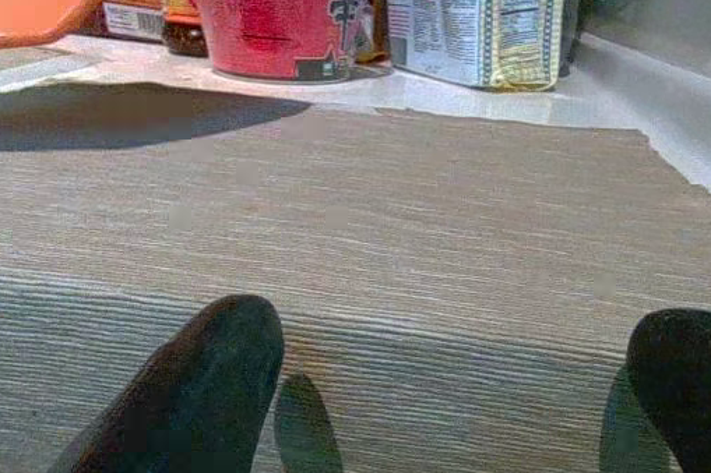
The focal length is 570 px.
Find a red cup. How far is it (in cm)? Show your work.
Pixel: (280, 20)
Edge pixels: (203, 21), (358, 21)
Size in the image = 358 - 203 = 155 px
Real size ≈ 10.4 cm
Distance = focal length * real size / size in the image = 570 * 10.4 / 155 = 38.2 cm
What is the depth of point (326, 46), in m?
0.384
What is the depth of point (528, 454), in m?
0.125
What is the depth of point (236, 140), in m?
0.231
